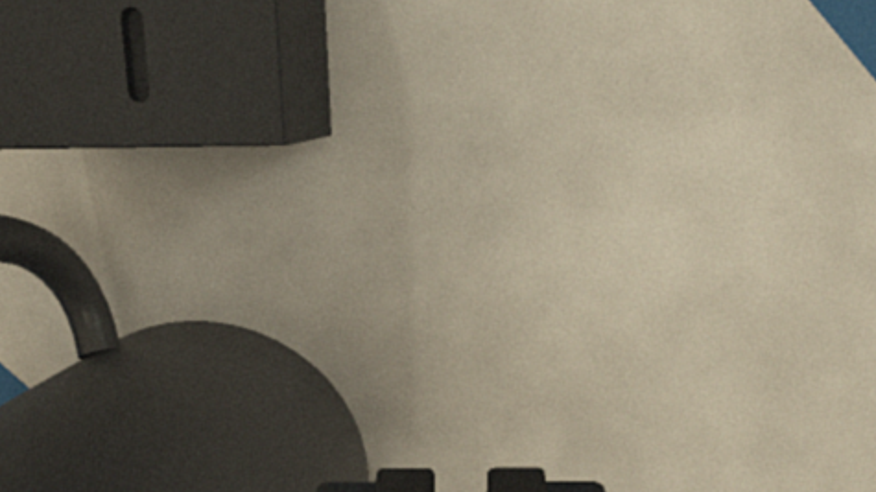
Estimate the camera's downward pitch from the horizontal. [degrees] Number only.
81
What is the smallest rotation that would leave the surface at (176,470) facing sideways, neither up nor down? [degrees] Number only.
1
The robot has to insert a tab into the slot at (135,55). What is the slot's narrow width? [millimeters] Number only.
4
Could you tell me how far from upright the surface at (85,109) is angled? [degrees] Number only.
90
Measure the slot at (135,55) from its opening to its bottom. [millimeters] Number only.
4
